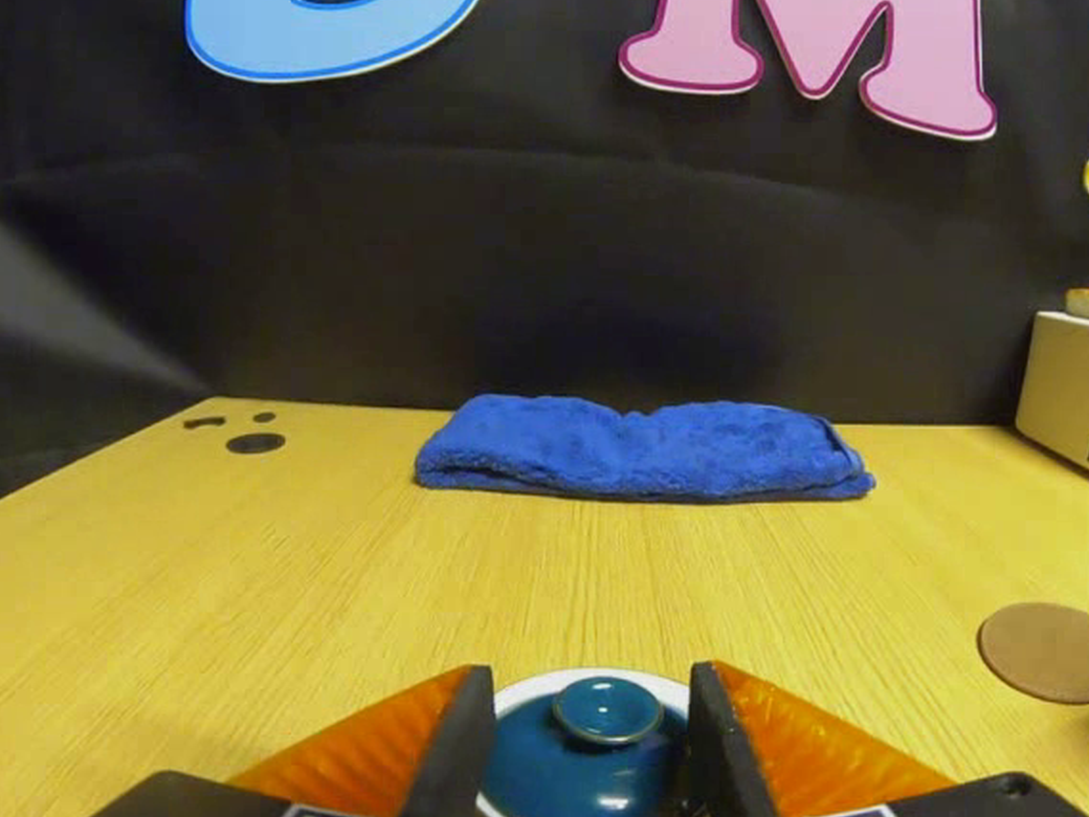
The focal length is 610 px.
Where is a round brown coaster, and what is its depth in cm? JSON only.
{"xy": [1051, 647], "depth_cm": 21.1}
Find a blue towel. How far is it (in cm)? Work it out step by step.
Pixel: (712, 452)
Edges: (428, 443), (858, 457)
Size in pixels = sqrt((858 - 428)^2 + (457 - 443)^2) = 430 px
True size ≈ 32.4 cm
Depth = focal length * true size / size in pixels = 610 * 32.4 / 430 = 46.0 cm
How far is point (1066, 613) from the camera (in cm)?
23.9
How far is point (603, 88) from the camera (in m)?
0.431
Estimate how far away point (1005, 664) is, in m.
0.207
